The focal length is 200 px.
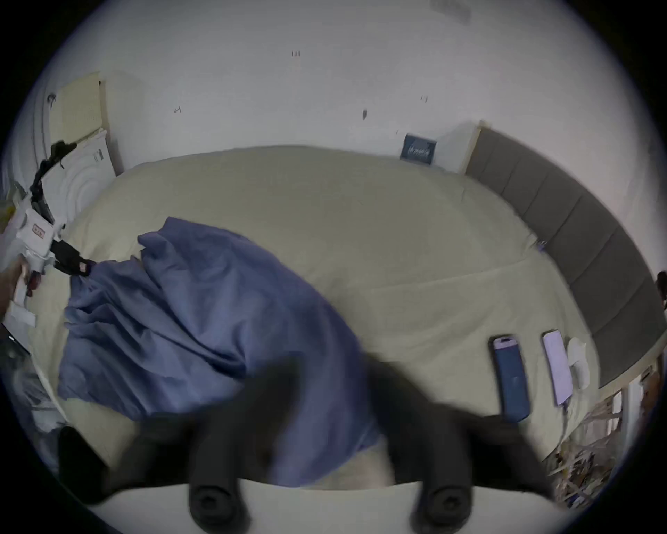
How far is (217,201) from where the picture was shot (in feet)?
1.33

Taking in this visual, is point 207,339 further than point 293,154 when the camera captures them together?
No

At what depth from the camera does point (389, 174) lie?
0.62m

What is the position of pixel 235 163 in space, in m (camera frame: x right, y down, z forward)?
(-0.358, -0.380, 0.601)

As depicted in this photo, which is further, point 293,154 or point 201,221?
point 293,154

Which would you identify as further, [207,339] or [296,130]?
[296,130]

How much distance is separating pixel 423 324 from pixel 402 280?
0.08 meters

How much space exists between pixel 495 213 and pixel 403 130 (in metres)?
0.61

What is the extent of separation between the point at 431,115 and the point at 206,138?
1161mm

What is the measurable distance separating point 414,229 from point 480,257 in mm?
165

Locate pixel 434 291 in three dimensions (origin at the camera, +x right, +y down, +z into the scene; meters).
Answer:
(0.161, 0.038, 0.289)

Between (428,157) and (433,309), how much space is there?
95.8cm

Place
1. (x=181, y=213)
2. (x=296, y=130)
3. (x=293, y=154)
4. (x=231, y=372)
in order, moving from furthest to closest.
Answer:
(x=296, y=130)
(x=293, y=154)
(x=181, y=213)
(x=231, y=372)

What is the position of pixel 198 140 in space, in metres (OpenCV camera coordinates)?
(-0.725, -0.680, 0.754)

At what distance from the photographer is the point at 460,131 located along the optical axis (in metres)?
0.73

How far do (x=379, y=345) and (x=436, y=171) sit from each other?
863 mm

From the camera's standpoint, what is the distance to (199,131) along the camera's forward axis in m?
0.72

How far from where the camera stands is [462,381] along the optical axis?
0.20m

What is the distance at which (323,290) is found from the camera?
275 mm

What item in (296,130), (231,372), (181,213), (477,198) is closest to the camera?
(231,372)

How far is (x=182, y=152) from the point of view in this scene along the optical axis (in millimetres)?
778

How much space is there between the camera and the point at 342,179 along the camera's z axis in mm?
539

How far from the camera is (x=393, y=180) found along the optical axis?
22.67 inches
